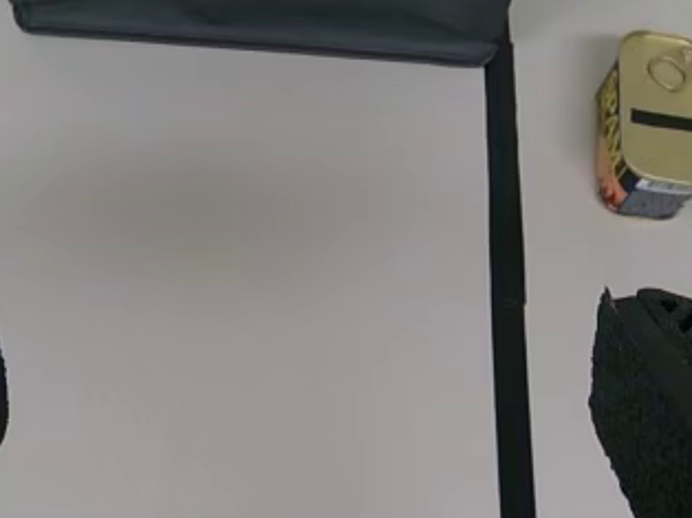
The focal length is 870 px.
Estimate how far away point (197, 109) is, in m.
0.514
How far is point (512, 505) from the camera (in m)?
0.430
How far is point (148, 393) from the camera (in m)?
0.439
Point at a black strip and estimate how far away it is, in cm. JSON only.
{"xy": [503, 162], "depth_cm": 51.4}
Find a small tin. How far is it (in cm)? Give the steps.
Pixel: (655, 142)
Edge pixels: (658, 34), (658, 217)
Apparent size = 217 - 34 = 183 px
Real size ≈ 10.8 cm
Depth = focal length × real size / apparent size = 870 × 10.8 / 183 = 51.3 cm
